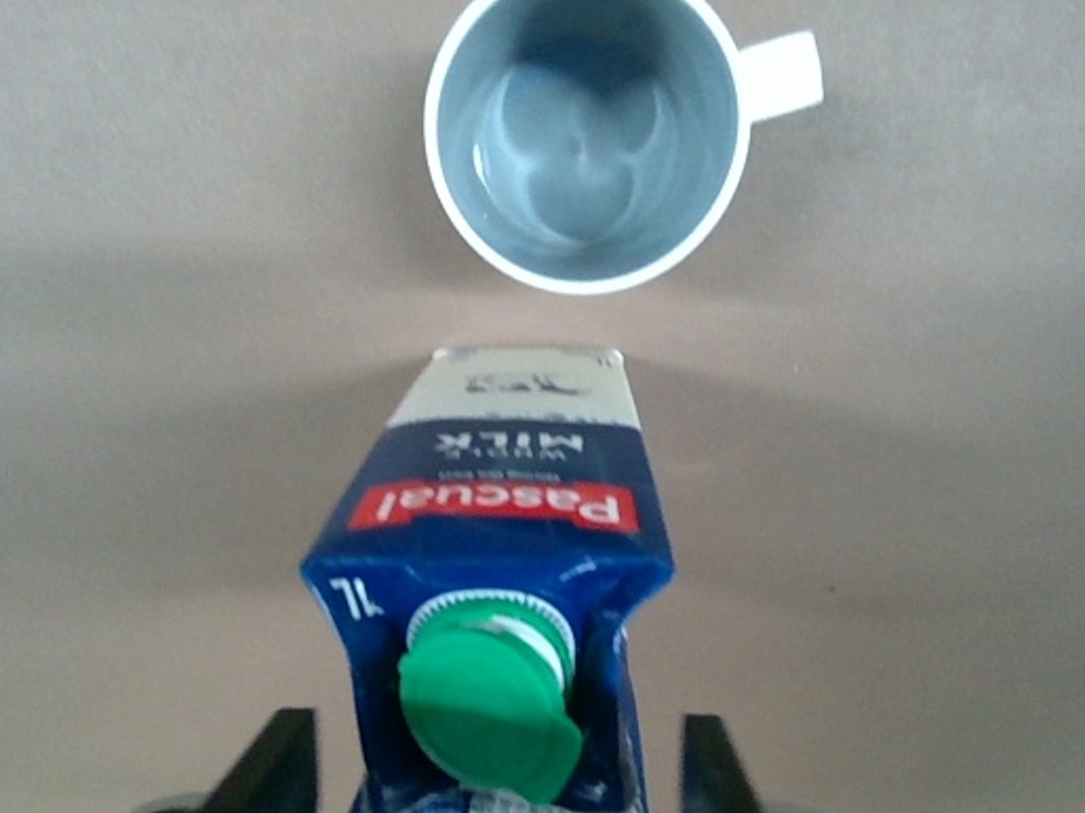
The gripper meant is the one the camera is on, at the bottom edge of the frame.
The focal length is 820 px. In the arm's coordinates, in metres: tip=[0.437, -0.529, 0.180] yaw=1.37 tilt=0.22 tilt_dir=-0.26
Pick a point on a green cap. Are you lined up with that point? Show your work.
Green cap: pixel (489, 706)
Going straight down, the gripper lands at: (498, 774)
Gap right in the picture ≈ 0.001 m
Gap up in the picture ≈ 0.027 m
Picture right, in the arm's axes = (cos(yaw), sin(yaw)) = (cos(1.37), sin(1.37)) = (0.199, 0.980)
Picture up, in the arm's axes = (-sin(yaw), cos(yaw)) = (-0.980, 0.199)
Move = gap right * picture right + gap up * picture up = 0.001 * (0.199, 0.980) + 0.027 * (-0.980, 0.199) = (-0.026, 0.006) m
Target = tip + move = (0.437, -0.529) + (-0.026, 0.006) = (0.411, -0.523) m
Length of the move = sqrt((-0.026)^2 + 0.006^2) = 0.027 m
Lined up (within 0.02 m)? 0.027 >= 0.02, so no
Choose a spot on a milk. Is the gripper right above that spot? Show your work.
Milk: pixel (502, 605)
Going straight down, the gripper lands at: (498, 774)
Gap right in the picture ≈ 0.003 m
Gap up in the picture ≈ 0.041 m
Picture right, in the arm's axes = (cos(yaw), sin(yaw)) = (cos(1.37), sin(1.37)) = (0.199, 0.980)
Picture up, in the arm's axes = (-sin(yaw), cos(yaw)) = (-0.980, 0.199)
Move = gap right * picture right + gap up * picture up = 0.003 * (0.199, 0.980) + 0.041 * (-0.980, 0.199) = (-0.040, 0.011) m
Target = tip + move = (0.437, -0.529) + (-0.040, 0.011) = (0.397, -0.518) m
Length of the move = sqrt((-0.040)^2 + 0.011^2) = 0.041 m
Lined up (within 0.02 m)? 0.041 >= 0.02, so no
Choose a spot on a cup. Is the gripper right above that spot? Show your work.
Cup: pixel (586, 121)
Going straight down, the gripper lands at: (498, 774)
Gap right in the picture ≈ 0.024 m
Gap up in the picture ≈ 0.139 m
Picture right, in the arm's axes = (cos(yaw), sin(yaw)) = (cos(1.37), sin(1.37)) = (0.199, 0.980)
Picture up, in the arm's axes = (-sin(yaw), cos(yaw)) = (-0.980, 0.199)
Move = gap right * picture right + gap up * picture up = 0.024 * (0.199, 0.980) + 0.139 * (-0.980, 0.199) = (-0.131, 0.051) m
Target = tip + move = (0.437, -0.529) + (-0.131, 0.051) = (0.306, -0.478) m
Length of the move = sqrt((-0.131)^2 + 0.051^2) = 0.141 m
Lined up (within 0.02 m)? 0.141 >= 0.02, so no
